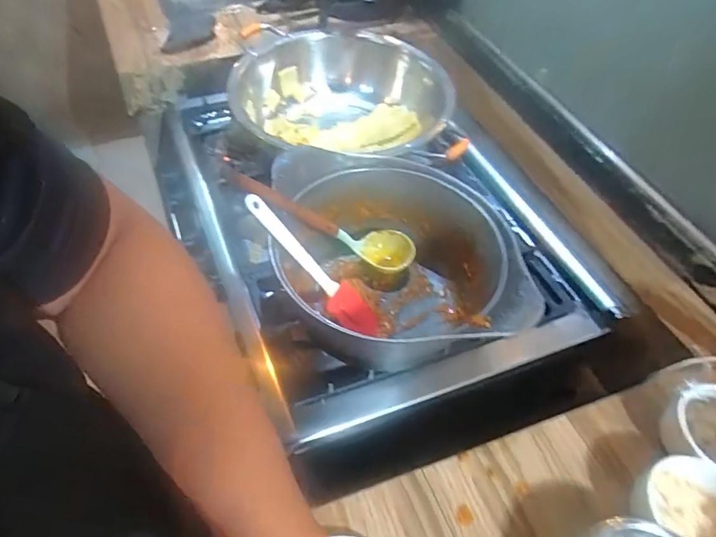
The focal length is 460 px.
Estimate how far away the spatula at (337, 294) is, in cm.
60.4
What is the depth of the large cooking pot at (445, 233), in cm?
62.4
